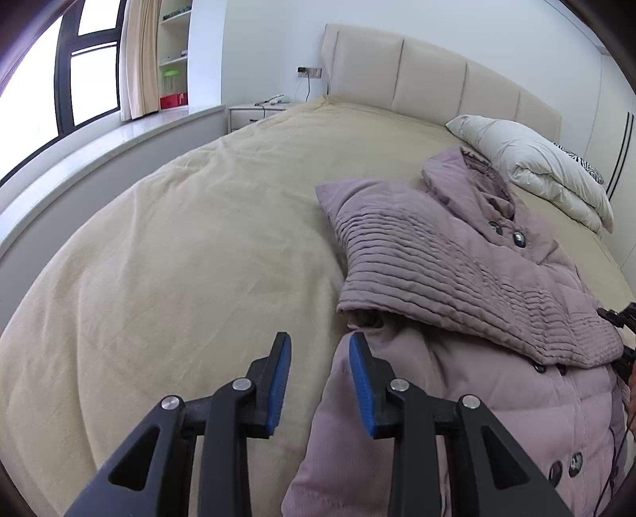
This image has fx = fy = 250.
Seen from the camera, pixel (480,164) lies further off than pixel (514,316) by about 270 millimeters.
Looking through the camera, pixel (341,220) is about 193 millimeters away.
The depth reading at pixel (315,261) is 205 millimeters.
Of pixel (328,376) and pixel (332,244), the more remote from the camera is pixel (332,244).
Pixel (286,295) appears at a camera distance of 177 millimeters.
